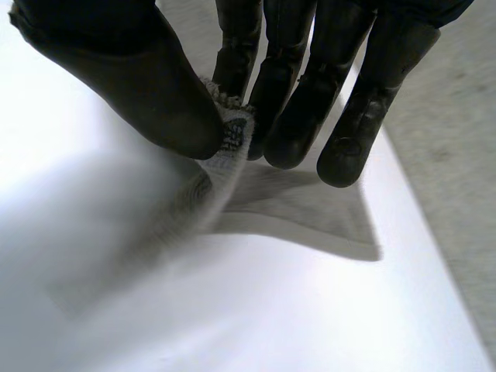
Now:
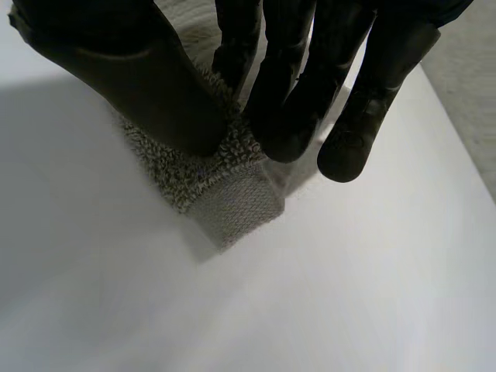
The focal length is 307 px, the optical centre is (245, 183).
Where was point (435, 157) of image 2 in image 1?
[431, 336]
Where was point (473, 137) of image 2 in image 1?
[477, 308]
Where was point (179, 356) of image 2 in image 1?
out of view
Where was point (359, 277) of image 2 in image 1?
out of view
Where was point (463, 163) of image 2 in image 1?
[465, 336]
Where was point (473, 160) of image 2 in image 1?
[477, 330]
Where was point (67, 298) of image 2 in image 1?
out of view
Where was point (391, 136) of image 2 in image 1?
[384, 323]
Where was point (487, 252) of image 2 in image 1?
out of view
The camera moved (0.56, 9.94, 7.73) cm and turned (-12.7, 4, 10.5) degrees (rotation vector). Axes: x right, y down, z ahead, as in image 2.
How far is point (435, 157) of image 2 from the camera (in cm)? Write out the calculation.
In image 1: (431, 336)
Lens distortion: small
With the camera's turn undone = (431, 336) rotated by (12.7, -4, -10.5) degrees = (408, 225)
Shift in y = 225 - 157 = 68 px
Pixels from centre = 225 - 183 = 42 px
Depth = (focal length · move down - pixels from centre · move ahead) / shift = (307 · 9.94 - 42 · 7.73) / 68 = (3051.58 - 324.66) / 68 = 2726.92 / 68 = 40.1 cm
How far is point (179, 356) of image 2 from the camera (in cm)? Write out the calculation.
In image 1: out of view, so can't triangulate
Depth ≈ 12.8 cm
